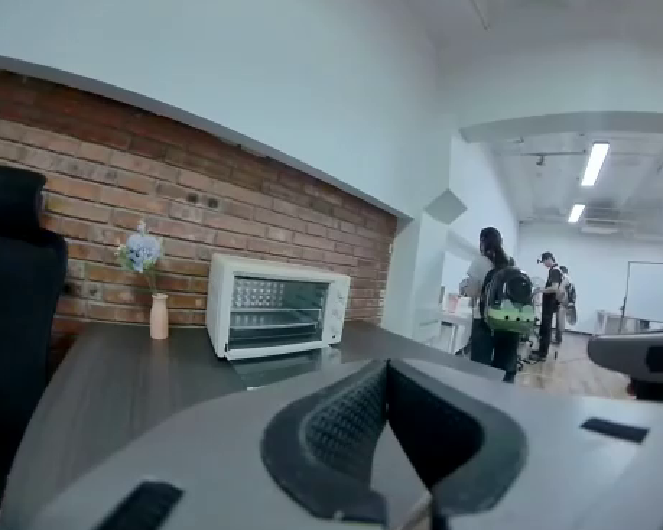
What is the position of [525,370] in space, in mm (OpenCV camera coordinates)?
(2313, 1396, 1908)

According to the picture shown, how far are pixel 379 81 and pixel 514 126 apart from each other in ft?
3.055

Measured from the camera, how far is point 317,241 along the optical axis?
104.3cm

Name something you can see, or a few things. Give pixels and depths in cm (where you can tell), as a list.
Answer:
- small vase [159,314]
- oven [276,305]: 91.5 cm

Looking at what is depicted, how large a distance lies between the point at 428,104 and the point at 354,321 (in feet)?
5.208

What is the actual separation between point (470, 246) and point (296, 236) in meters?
1.986

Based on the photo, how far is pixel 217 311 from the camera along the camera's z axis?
0.574 metres

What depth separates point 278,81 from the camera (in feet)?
2.172

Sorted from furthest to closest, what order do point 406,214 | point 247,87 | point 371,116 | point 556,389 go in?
point 556,389
point 406,214
point 371,116
point 247,87

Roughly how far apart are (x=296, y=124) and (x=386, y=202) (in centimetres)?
59.4

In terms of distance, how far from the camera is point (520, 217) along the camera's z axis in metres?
3.917

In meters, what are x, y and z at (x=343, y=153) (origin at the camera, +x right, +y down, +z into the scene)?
(0.036, -0.486, 0.891)

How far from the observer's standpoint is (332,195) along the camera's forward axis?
1063 millimetres

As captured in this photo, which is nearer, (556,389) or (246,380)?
(246,380)

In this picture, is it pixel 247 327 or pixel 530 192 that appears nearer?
pixel 247 327

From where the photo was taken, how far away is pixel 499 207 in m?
2.758

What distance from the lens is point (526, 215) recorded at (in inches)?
150.66

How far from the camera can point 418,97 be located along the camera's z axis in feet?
3.819
